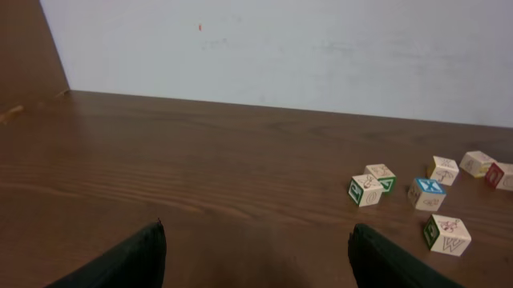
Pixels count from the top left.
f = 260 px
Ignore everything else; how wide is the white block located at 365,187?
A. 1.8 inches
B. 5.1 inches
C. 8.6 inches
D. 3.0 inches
A
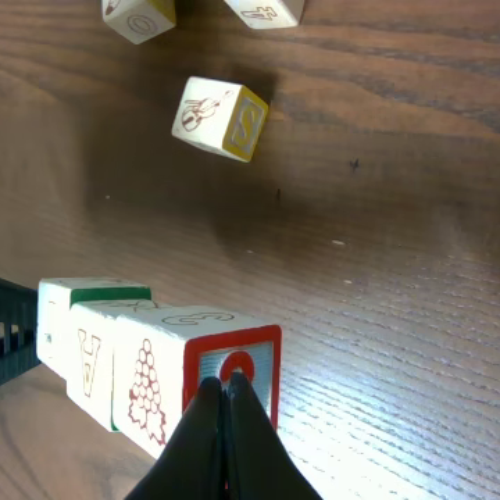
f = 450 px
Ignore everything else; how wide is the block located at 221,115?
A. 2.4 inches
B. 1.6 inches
B
